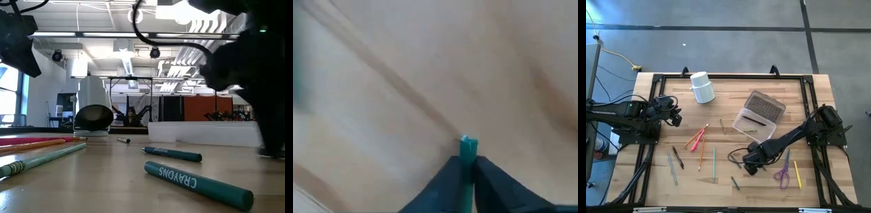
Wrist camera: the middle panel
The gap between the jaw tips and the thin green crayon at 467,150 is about 8 millimeters.
